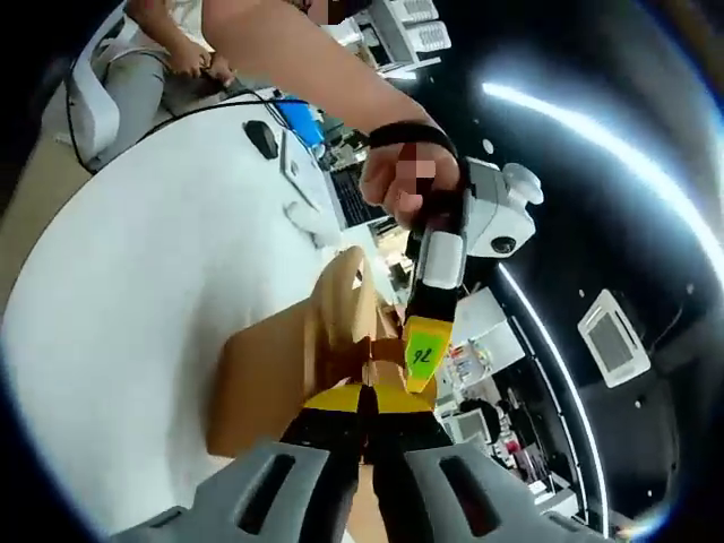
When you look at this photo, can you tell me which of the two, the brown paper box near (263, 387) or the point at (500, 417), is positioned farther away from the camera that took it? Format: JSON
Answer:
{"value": "point at (500, 417)"}
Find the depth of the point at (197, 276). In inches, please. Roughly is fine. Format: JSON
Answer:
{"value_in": 6}
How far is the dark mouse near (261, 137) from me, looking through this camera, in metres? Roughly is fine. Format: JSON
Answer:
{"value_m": 0.38}
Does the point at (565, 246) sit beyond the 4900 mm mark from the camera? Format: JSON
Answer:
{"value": false}
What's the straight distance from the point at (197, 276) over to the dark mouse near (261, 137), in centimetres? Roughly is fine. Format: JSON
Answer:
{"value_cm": 35}
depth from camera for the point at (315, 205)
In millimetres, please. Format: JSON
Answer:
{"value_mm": 560}
